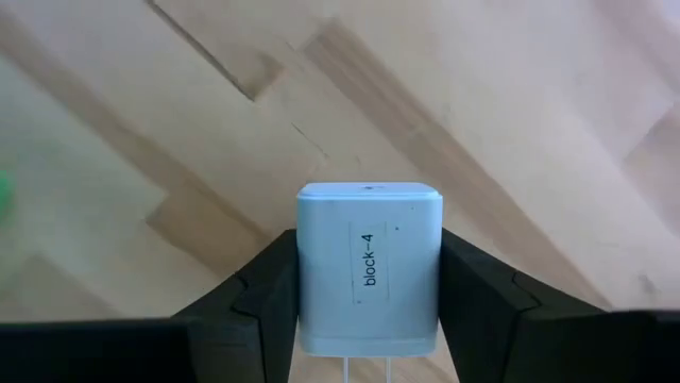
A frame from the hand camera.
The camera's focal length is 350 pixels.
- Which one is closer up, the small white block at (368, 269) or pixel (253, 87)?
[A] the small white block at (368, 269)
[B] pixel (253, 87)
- [A] the small white block at (368, 269)
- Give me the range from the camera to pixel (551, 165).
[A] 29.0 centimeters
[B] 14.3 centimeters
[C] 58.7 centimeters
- [B] 14.3 centimeters
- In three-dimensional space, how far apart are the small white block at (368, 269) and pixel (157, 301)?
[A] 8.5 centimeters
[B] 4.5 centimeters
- [A] 8.5 centimeters
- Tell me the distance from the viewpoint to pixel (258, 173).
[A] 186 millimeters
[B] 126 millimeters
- [B] 126 millimeters
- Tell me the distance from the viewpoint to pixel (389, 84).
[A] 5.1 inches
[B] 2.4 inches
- [A] 5.1 inches
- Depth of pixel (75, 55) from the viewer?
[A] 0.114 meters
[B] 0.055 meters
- [A] 0.114 meters
